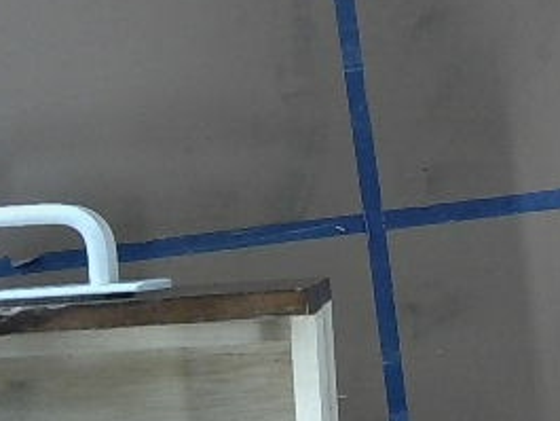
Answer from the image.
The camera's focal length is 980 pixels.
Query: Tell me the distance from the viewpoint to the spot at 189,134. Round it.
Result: Approximately 20 inches
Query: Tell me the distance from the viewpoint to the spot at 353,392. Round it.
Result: Approximately 20 inches
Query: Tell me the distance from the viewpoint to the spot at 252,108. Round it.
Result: Approximately 20 inches
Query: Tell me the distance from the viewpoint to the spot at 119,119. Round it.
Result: Approximately 20 inches
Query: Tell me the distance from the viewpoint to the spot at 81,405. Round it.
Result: Approximately 16 inches
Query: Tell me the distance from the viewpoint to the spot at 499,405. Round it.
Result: Approximately 19 inches
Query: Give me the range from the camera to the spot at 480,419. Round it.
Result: Approximately 20 inches
